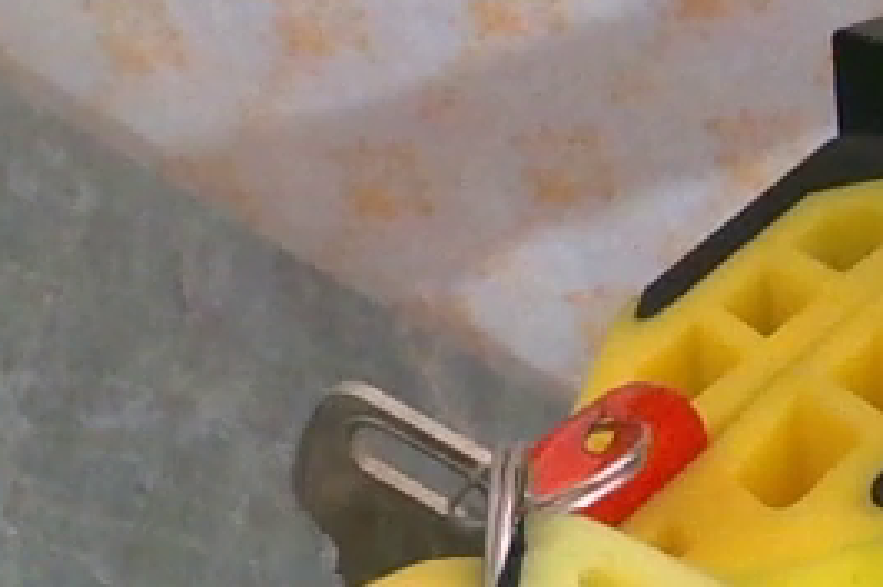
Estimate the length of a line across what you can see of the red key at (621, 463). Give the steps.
True size ≈ 1.1 cm
Opposite edges: (578, 413), (649, 497)
Size in the image = √((649 − 578)² + (497 − 413)²) = 110 px
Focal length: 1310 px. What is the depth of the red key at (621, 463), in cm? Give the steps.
Distance = focal length × true size ÷ size in the image = 1310 × 1.1 ÷ 110 = 13.1 cm
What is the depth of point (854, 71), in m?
0.187
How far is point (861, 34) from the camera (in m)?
0.187
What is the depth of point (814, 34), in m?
0.595
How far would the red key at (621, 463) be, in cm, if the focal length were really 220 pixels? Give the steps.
Distance = focal length × true size ÷ size in the image = 220 × 1.1 ÷ 110 = 2.2 cm
